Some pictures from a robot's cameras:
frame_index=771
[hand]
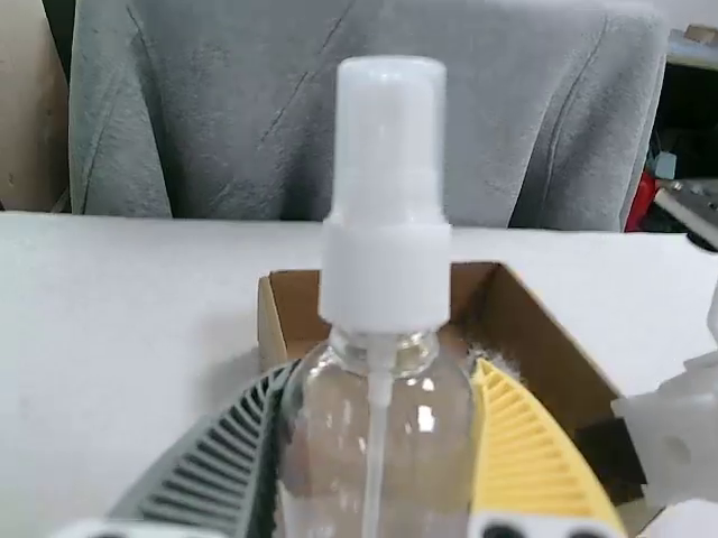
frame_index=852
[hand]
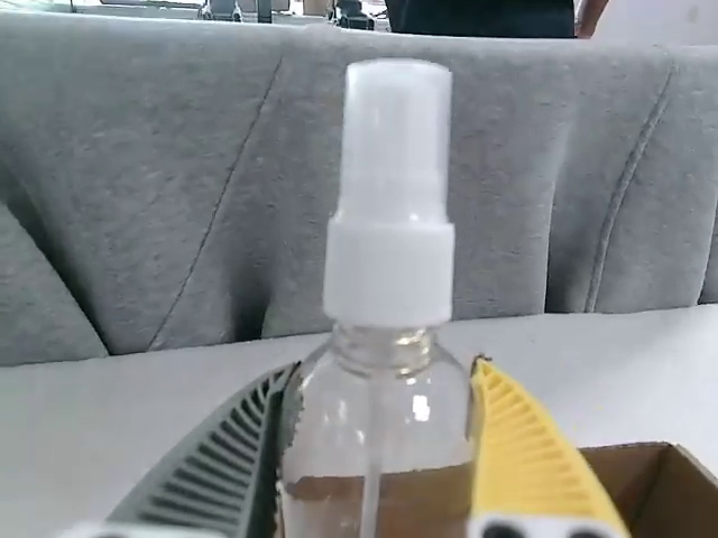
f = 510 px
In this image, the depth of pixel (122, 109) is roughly 31 centimetres.
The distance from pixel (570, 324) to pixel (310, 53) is 30 centimetres.
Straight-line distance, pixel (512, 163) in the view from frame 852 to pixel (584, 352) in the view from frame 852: 16 centimetres.
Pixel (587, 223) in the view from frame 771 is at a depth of 52 centimetres.
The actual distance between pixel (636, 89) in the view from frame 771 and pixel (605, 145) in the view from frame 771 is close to 5 centimetres.
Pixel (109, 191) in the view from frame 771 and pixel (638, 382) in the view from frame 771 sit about 45 centimetres from each other.
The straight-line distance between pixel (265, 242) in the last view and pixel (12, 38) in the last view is 19 centimetres.
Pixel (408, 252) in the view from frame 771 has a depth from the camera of 8 centimetres.
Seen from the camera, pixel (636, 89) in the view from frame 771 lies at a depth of 45 centimetres.
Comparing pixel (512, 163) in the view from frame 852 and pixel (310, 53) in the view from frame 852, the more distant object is pixel (512, 163) in the view from frame 852.
